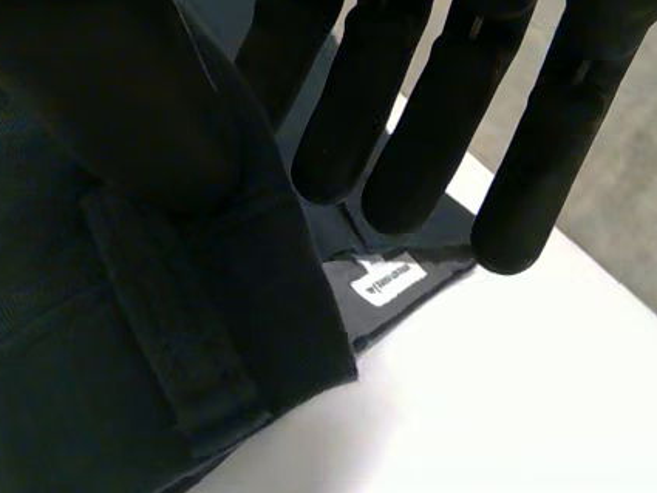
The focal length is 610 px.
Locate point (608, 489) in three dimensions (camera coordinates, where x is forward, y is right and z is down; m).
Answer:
(0.263, 0.121, 0.105)

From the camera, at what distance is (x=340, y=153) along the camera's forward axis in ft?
0.445

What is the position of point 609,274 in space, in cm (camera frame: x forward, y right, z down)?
(61.1, 28.1, 2.8)

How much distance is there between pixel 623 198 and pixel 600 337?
234mm

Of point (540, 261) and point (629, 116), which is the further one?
point (629, 116)

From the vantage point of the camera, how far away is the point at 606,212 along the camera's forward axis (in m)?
0.608

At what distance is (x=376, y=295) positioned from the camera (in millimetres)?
284

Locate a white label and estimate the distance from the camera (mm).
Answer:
(387, 280), 300 mm

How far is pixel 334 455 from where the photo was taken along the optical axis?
7.49 inches

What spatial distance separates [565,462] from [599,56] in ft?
0.652

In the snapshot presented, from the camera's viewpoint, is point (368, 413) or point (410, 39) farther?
point (368, 413)

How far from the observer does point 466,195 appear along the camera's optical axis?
52.5cm

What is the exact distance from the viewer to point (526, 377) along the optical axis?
30.4 cm

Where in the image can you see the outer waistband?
[61, 399]

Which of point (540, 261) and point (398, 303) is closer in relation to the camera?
point (398, 303)

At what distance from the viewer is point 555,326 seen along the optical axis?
0.385m

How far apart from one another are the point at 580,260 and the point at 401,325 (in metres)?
0.360

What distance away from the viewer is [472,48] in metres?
0.131

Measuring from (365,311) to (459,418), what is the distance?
6.0 centimetres
